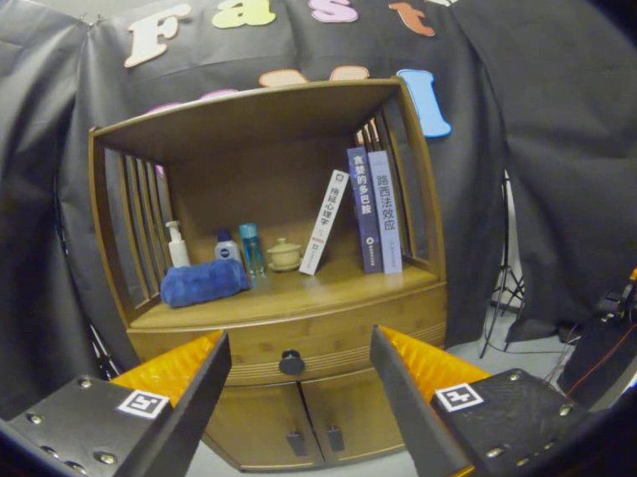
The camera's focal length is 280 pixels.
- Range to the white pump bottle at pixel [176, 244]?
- Around 0.594 m.
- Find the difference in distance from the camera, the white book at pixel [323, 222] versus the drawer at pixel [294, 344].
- Around 0.167 m.
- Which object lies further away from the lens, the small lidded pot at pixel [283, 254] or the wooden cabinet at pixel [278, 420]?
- The small lidded pot.
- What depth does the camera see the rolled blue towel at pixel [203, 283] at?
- Around 0.501 m.
